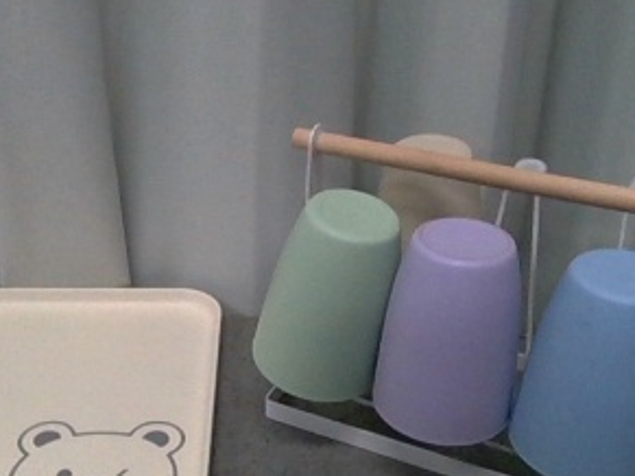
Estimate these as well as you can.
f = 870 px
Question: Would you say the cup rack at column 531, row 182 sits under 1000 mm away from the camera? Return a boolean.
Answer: True

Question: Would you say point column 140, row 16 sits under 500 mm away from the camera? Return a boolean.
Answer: False

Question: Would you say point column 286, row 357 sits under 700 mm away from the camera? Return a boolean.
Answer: True

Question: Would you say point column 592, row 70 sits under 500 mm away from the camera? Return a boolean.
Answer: False

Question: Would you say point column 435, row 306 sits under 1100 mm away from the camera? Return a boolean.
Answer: True

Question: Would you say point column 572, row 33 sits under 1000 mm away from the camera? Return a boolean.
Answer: True

